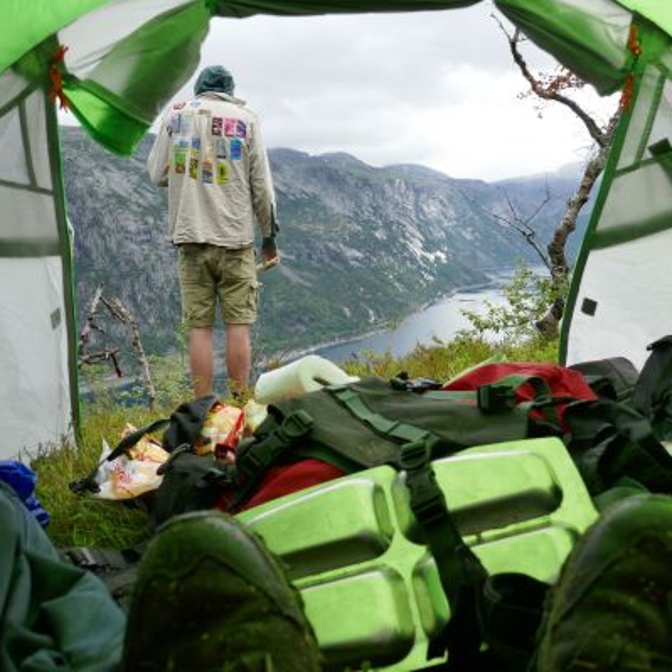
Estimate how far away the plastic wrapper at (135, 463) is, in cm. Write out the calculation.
Opposite edges: (100, 457), (168, 457)
Real size: about 26.8 cm
Size in pixels = 168 - 100 = 68 px
Focal length: about 760 px
Distance = focal length * real size / size in pixels = 760 * 26.8 / 68 = 299.5 cm
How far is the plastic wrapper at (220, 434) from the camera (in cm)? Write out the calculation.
Opposite edges: (233, 405), (215, 457)
Real size: about 22.5 cm
Size in pixels = sqrt((233 - 215)^2 + (457 - 405)^2) = 55 px
Distance = focal length * real size / size in pixels = 760 * 22.5 / 55 = 310.9 cm
